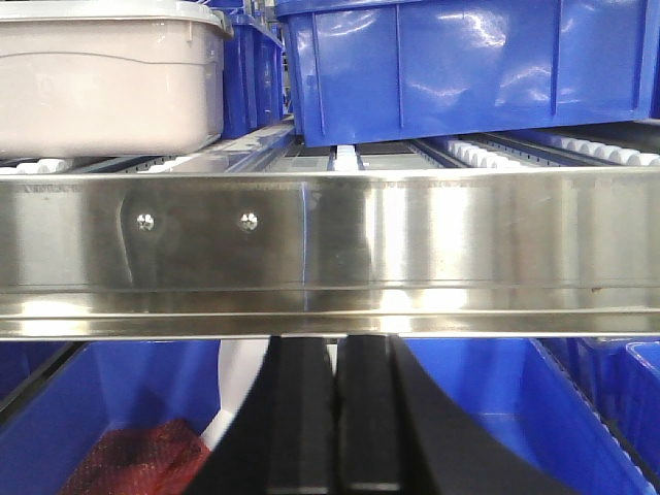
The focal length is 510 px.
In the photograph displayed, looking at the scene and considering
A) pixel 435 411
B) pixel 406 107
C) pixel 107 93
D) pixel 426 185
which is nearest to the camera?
pixel 435 411

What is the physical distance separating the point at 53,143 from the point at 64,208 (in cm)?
29.9

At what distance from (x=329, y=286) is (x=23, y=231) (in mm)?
169

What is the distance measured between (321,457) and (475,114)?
608mm

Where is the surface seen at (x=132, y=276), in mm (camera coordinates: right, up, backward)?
(-110, -26, -287)

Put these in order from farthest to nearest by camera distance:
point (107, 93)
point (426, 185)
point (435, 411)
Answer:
point (107, 93) → point (426, 185) → point (435, 411)

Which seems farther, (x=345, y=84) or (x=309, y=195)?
(x=345, y=84)

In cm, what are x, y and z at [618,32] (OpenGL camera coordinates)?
(32.7, 22.4, -58.6)

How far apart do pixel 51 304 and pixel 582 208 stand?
0.295m

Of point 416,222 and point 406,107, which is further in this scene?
point 406,107

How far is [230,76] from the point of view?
0.677m

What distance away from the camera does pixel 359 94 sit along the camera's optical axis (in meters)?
0.622

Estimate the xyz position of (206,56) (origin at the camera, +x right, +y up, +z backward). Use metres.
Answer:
(-0.129, 0.182, -0.540)

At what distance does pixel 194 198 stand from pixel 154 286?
57 mm

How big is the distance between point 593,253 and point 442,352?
65.1 centimetres

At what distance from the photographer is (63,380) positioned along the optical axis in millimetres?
805

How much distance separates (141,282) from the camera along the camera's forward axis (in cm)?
28.8

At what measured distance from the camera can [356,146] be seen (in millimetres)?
680

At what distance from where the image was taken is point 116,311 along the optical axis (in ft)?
0.967

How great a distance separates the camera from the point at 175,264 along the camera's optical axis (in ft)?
0.935

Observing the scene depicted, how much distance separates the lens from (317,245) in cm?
28.0

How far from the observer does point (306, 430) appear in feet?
0.262
